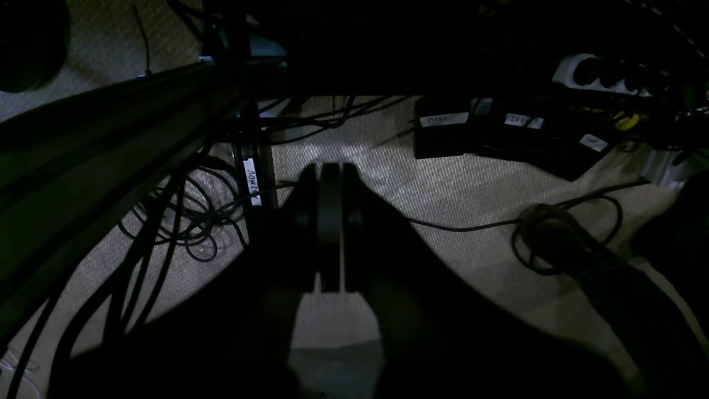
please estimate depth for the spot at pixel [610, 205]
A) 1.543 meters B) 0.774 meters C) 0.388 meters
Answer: B)
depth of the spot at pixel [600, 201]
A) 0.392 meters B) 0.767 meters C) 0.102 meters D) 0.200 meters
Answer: B)
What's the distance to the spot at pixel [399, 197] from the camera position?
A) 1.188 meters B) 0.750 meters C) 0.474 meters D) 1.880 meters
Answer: B)
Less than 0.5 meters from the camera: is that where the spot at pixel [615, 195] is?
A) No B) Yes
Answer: A)
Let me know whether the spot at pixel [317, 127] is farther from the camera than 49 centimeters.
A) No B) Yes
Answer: B)
